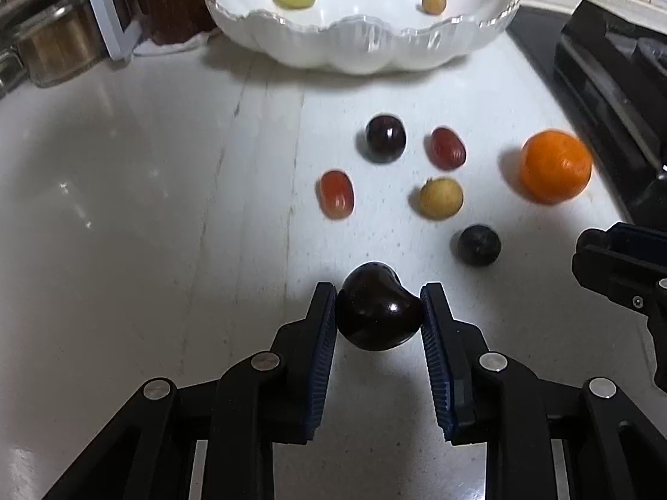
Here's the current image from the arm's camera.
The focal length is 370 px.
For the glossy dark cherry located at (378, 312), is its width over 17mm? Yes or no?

yes

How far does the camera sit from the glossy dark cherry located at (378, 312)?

It's roughly 107mm from the lens.

